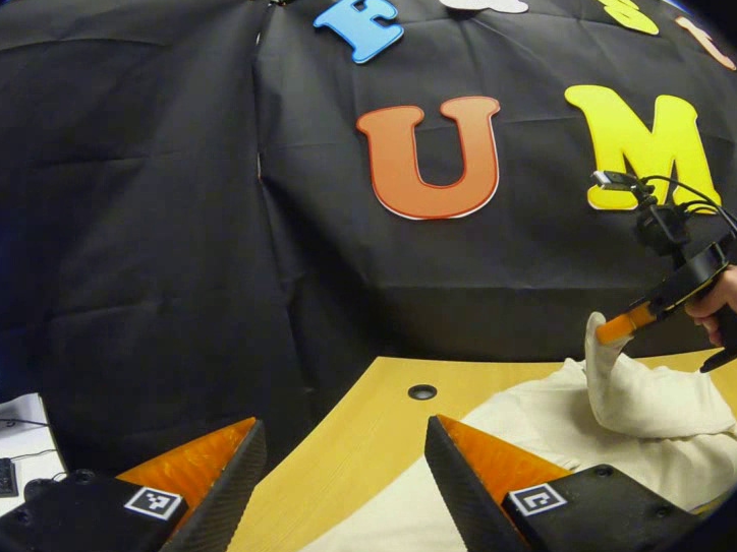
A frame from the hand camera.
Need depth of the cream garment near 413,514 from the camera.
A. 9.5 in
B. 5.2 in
A.

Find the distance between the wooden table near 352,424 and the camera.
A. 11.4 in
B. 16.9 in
B.

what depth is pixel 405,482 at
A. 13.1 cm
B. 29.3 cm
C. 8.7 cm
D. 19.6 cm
B.

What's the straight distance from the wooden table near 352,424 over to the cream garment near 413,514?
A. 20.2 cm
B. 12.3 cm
A.

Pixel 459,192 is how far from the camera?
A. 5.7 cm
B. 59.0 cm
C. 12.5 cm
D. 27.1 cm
B.

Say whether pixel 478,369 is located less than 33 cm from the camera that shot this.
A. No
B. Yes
A.

